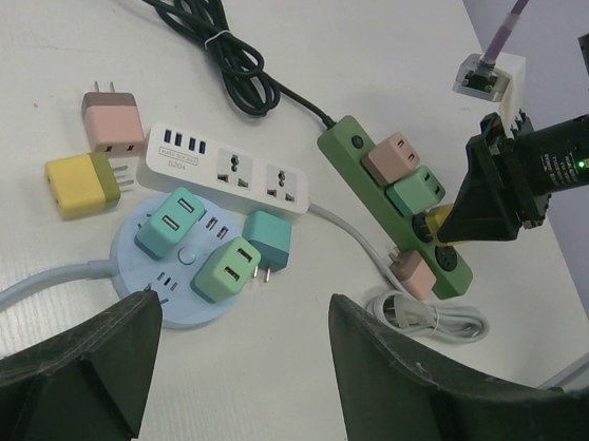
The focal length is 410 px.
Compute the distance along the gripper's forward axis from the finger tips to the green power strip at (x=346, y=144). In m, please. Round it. 0.29 m
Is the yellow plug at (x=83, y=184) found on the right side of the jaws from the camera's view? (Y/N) N
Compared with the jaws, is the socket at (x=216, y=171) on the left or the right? left
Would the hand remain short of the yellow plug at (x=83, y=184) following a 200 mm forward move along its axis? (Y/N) N
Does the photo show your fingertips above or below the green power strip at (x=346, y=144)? below
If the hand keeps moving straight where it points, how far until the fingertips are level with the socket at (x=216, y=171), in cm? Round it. 20 cm
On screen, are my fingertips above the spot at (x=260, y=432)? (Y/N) Y
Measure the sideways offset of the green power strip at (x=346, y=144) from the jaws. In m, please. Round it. right 0.10 m
